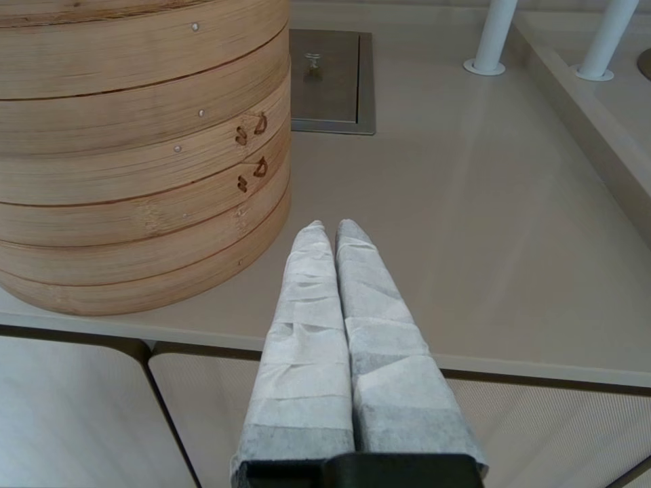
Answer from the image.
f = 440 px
Operator: Is the spot at (x=550, y=108) farther from the camera than the spot at (x=565, y=341), or is it the other way around?
Robot: the spot at (x=550, y=108)
Operator: Compare the spot at (x=178, y=174) with the spot at (x=569, y=245): which one is closer to the camera?
Robot: the spot at (x=178, y=174)
Operator: Is the spot at (x=160, y=140) less than 410mm out from the lens? (Y/N)
Robot: Y
Operator: How much is the distance from the spot at (x=218, y=263) to the spot at (x=178, y=174)? Report lengths in millimeters.
Robot: roughly 74mm
Operator: Estimate the real-world distance between the spot at (x=91, y=346) and the spot at (x=569, y=245). Report lengths in millimeters.
Robot: roughly 339mm
